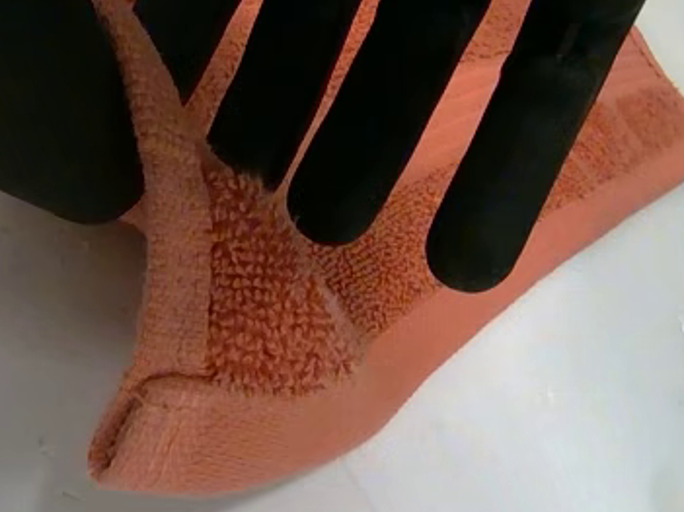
Q: From where this photo was taken, how far away is pixel 281,509?
A: 300 mm
B: 144 mm
A: B
Q: Which is closer to the camera if you compare pixel 437,475 and pixel 646,349?
A: pixel 437,475
B: pixel 646,349
A: A
Q: Looking at this photo, what's the depth of pixel 55,324?
A: 60 mm
B: 130 mm
A: B
Q: Compute the norm of the vector from pixel 624,269 to pixel 55,324.
A: 98 mm
B: 322 mm
C: 146 mm
D: 217 mm
A: D
Q: Figure out whether pixel 529,509 or pixel 657,366 is nearer the camera.
A: pixel 657,366
B: pixel 529,509
A: B
Q: Compute the depth of pixel 624,269 in camera coordinates.
A: 600 mm
B: 415 mm
C: 287 mm
D: 198 mm
A: C
